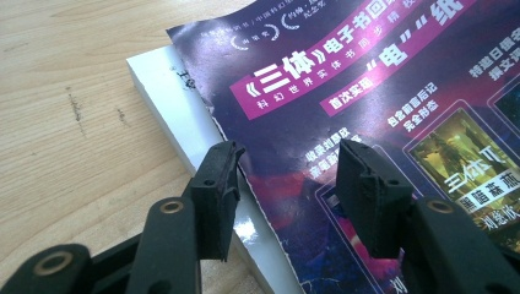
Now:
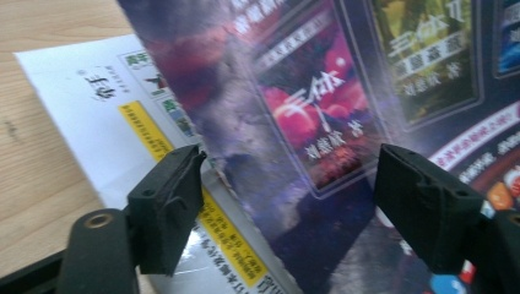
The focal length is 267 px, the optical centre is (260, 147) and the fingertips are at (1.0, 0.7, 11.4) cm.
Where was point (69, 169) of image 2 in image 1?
[165, 147]
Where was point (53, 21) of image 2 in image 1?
[144, 25]
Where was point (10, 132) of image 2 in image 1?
[120, 118]
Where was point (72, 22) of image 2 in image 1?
[158, 24]
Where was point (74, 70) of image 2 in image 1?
[168, 67]
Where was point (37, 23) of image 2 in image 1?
[133, 28]
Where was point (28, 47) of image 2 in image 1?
[129, 49]
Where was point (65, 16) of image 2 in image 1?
[153, 20]
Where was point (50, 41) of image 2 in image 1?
[144, 41]
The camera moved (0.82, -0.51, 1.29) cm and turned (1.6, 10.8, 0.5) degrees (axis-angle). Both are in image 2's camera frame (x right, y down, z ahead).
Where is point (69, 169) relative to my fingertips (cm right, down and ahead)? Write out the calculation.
Match in image 1: (165, 147)
Lens distortion: small
Without the rotation = (165, 147) rotated by (-1.6, -10.8, -0.5) degrees = (103, 156)
Disparity in x = 103 − 69 = 34 px
Pixels from centre = 103 − 260 = -157 px
Depth = (focal length × move right − pixels from centre × move ahead) ÷ disparity = (267 × 0.82 − (-157) × 1.29) ÷ 34 = (218.94 − (-202.53)) ÷ 34 = 421.47 ÷ 34 = 12.4 cm
Right of the camera ≈ -9.0 cm
Down from the camera ≈ 1.1 cm
From the fingertips = (right, down, depth) − fingertips = (-9.0, 1.1, 12.4) − (1.0, 0.7, 11.4) = (-10.0, 0.4, 1.0) cm
If I closed now, would that point be between the fingertips? no
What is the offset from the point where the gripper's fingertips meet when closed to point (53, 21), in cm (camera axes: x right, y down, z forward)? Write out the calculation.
Match in image 1: (144, 25)
Lens distortion: small
Without the rotation = (144, 25) rotated by (-1.6, -10.8, -0.5) degrees = (79, 23)
Disparity in x = 79 − 53 = 26 px
Pixels from centre = 79 − 260 = -181 px
Depth = (focal length × move right − pixels from centre × move ahead) ÷ disparity = (267 × 0.82 − (-181) × 1.29) ÷ 26 = (218.94 − (-233.49)) ÷ 26 = 452.43 ÷ 26 = 17.4 cm
Right of the camera ≈ -13.7 cm
Down from the camera ≈ -8.3 cm
From the fingertips = (right, down, depth) − fingertips = (-13.7, -8.3, 17.4) − (1.0, 0.7, 11.4) = (-14.7, -9.0, 6.0) cm
If I closed now, would that point be between the fingertips? no
